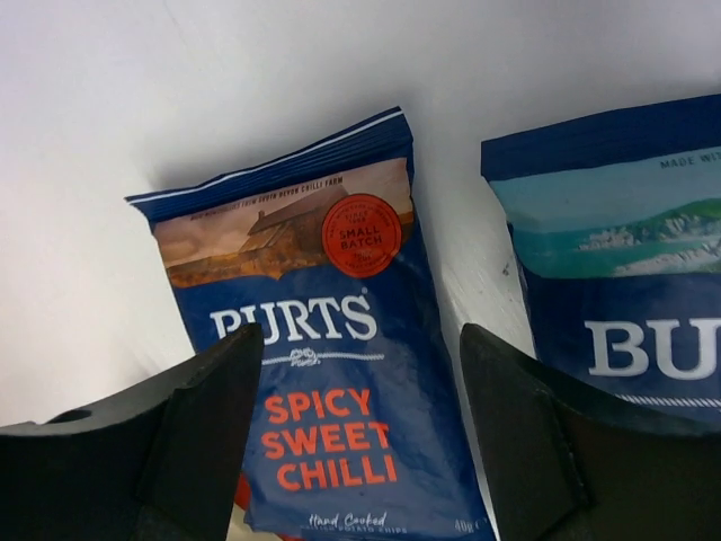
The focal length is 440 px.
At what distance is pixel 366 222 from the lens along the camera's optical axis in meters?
0.160

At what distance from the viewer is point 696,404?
125 mm

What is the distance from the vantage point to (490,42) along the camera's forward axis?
14.0 cm

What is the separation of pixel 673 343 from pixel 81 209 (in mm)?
280

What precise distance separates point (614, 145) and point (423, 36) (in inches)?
2.80

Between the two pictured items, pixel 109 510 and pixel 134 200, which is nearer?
pixel 109 510

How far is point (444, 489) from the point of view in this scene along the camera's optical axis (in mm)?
183

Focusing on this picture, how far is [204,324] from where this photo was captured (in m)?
0.202

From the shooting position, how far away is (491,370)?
0.356 ft

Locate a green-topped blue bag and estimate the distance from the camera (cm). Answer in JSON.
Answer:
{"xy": [631, 282], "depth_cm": 12.2}

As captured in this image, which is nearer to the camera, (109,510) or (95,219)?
(109,510)

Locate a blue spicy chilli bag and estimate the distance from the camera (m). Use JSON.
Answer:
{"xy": [326, 372], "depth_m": 0.186}

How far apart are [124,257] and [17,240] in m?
0.097

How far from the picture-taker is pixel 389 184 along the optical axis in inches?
6.12

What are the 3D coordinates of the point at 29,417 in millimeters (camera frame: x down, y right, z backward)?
(118, -278, -362)

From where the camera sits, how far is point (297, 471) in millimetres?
201

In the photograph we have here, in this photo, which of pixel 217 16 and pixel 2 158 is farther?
pixel 2 158

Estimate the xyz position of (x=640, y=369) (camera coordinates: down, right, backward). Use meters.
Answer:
(0.027, 0.080, -0.127)

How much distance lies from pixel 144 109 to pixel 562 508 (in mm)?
221
